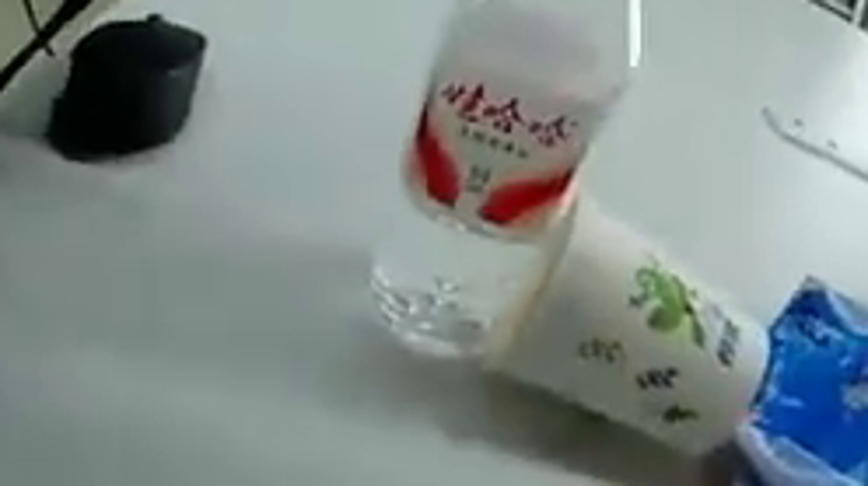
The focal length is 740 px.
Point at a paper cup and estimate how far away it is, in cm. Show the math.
Position in the image: (614, 330)
Edge pixels: (599, 413), (678, 269)
Size in the image = sqrt((678 - 599)^2 + (413 - 269)^2) = 164 px
Physical size ≈ 5.2 cm
Depth = focal length * physical size / size in the image = 740 * 5.2 / 164 = 23.5 cm
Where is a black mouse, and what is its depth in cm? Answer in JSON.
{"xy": [131, 75], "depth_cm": 25.9}
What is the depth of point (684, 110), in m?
0.476
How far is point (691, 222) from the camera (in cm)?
37.6
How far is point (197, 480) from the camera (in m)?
0.199
